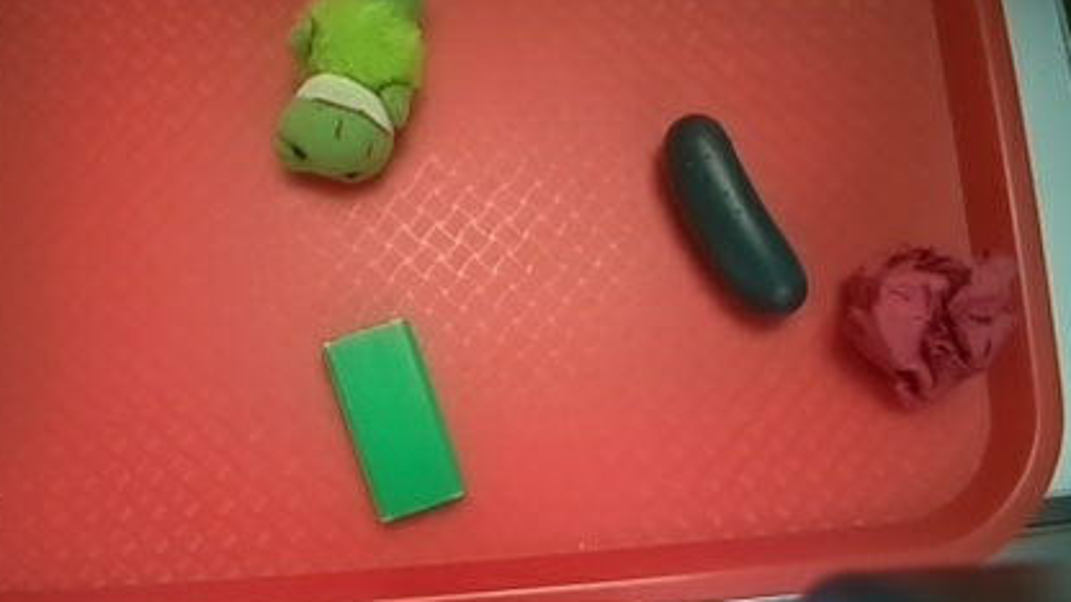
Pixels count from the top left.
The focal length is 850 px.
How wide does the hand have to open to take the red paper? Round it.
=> I'd say 2 inches.
